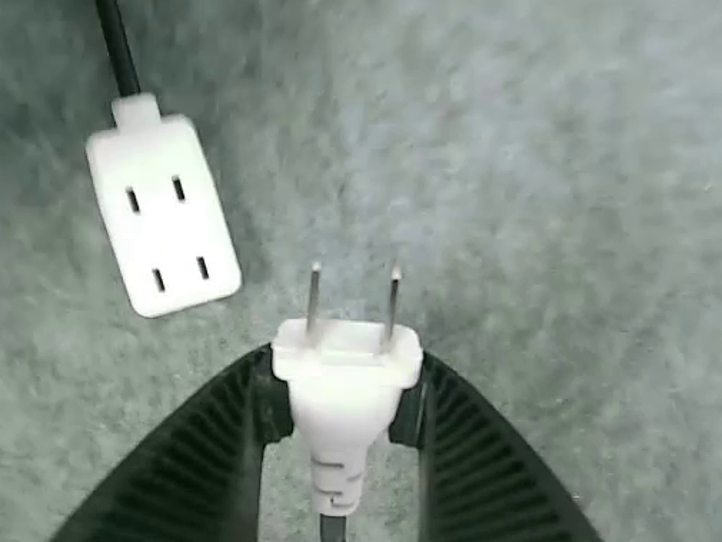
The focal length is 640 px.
What distance is the white two-prong plug at <346, 355> from the camera at (m)?
0.113 m
Need to know the nearer one: pixel <433, 391> or pixel <503, 375>.
pixel <433, 391>
How far does pixel <425, 272> lie from the point of view of this shot (m)?
0.211 m
